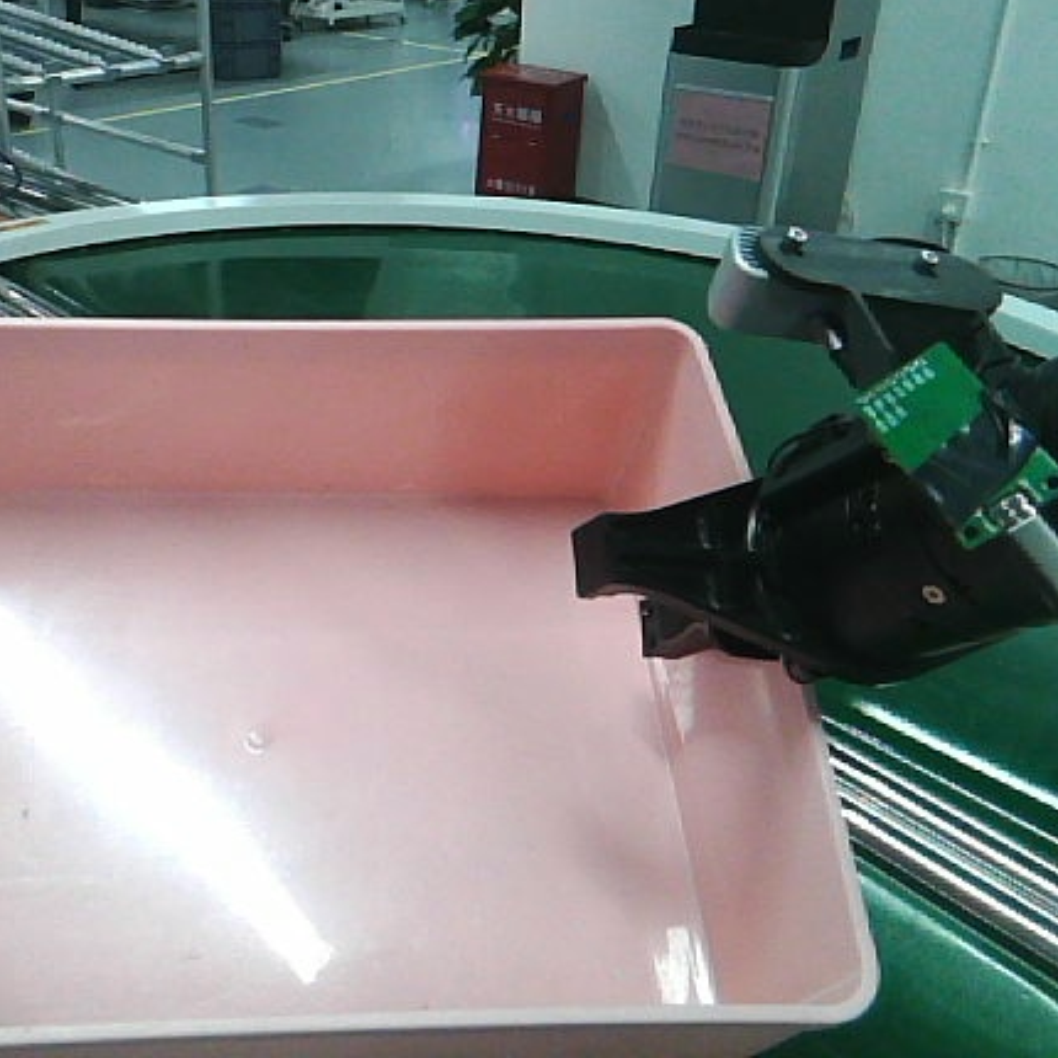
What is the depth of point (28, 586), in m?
0.478
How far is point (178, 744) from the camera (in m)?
0.440
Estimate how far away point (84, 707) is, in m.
0.448
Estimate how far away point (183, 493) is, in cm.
50.5
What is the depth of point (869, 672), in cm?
33.7
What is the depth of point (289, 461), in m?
0.498
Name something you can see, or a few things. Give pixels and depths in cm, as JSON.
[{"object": "pink plastic bin", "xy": [222, 680], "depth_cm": 45.7}, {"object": "grey water dispenser", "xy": [759, 114], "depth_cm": 327.5}, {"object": "green circuit board", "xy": [928, 417], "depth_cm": 28.0}]
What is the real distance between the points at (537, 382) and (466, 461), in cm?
5.3
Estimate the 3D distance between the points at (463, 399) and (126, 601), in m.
0.154
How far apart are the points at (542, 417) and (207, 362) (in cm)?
13.3
